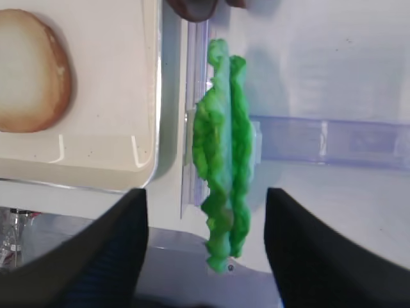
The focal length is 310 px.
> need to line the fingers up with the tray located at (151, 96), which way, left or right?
left
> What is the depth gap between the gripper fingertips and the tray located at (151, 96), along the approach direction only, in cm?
14.1 centimetres
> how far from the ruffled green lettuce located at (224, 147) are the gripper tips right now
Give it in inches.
1.0 inches
